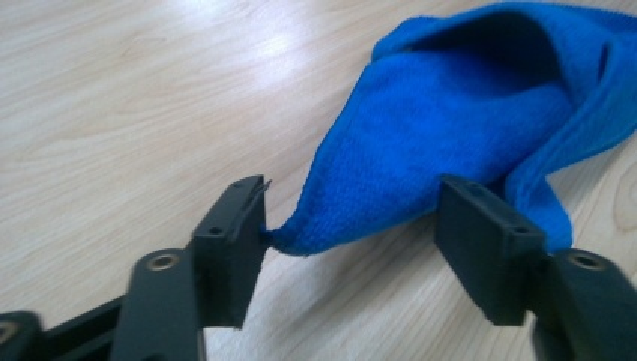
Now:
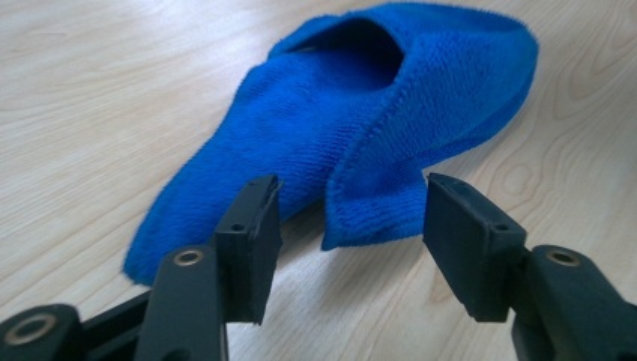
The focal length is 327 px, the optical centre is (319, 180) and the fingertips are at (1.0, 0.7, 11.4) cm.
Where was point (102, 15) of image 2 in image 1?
[196, 19]
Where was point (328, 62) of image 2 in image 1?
[443, 67]
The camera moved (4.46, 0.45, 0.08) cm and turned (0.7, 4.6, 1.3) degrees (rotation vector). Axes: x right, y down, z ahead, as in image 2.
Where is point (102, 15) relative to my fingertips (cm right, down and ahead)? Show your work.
Match in image 1: (196, 19)
Lens distortion: small
Corrected for the turn = (196, 19) rotated by (-0.7, -4.6, -1.3) degrees = (162, 22)
Disparity in x = 162 - 102 = 60 px
Pixels from centre = 162 - 319 = -157 px
Depth = (focal length * move right - pixels from centre * move ahead) / disparity = (327 * 4.46 - (-157) * 0.08) / 60 = (1458.42 - (-12.56)) / 60 = 1470.98 / 60 = 24.5 cm
Right of the camera: about -16.4 cm
Down from the camera: about -12.5 cm
From the fingertips = (right, down, depth) - fingertips = (-16.4, -12.5, 24.5) - (1.0, 0.7, 11.4) = (-17.4, -13.2, 13.1) cm
Would the fingertips close on that exact spot? no
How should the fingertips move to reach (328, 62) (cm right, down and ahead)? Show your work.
Match in image 1: (443, 67)
Lens distortion: small
Corrected for the turn = (443, 67) rotated by (-0.7, -4.6, -1.3) degrees = (411, 72)
Disparity in x = 411 - 328 = 83 px
Pixels from centre = 411 - 319 = 92 px
Depth = (focal length * move right - pixels from centre * move ahead) / disparity = (327 * 4.46 - 92 * 0.08) / 83 = (1458.42 - 7.36) / 83 = 1451.06 / 83 = 17.5 cm
Right of the camera = (x - centre x) * depth / focal length = (328 - 319) * 17.5 / 327 = 0.5 cm
Down from the camera = (y - centre y) * depth / focal length = (62 - 180) * 17.5 / 327 = -6.3 cm
From the fingertips = (right, down, depth) - fingertips = (0.5, -6.3, 17.5) - (1.0, 0.7, 11.4) = (-0.5, -7.0, 6.1) cm
Would the fingertips close on that exact spot? no
